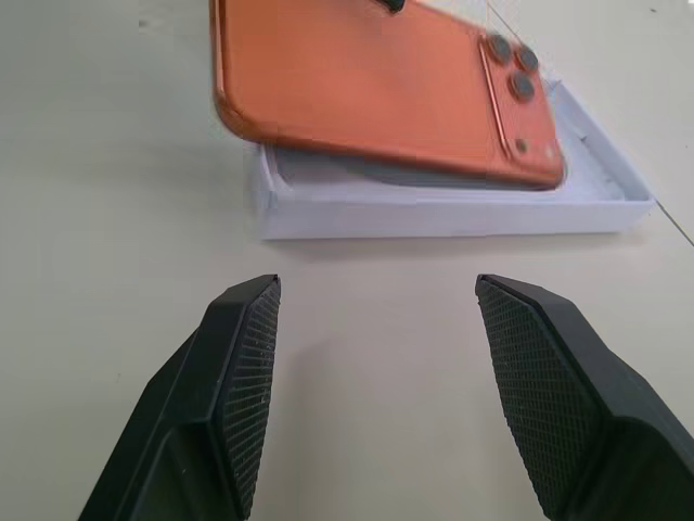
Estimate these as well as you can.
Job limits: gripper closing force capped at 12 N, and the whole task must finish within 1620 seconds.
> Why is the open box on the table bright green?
The open box isn't green; it is white.
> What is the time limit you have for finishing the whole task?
The whole task must finish within 1620 seconds.
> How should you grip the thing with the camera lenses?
Gently by its edges, avoiding the lenses
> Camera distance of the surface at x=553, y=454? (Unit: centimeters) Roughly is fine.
7 cm
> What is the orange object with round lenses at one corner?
A smartphone
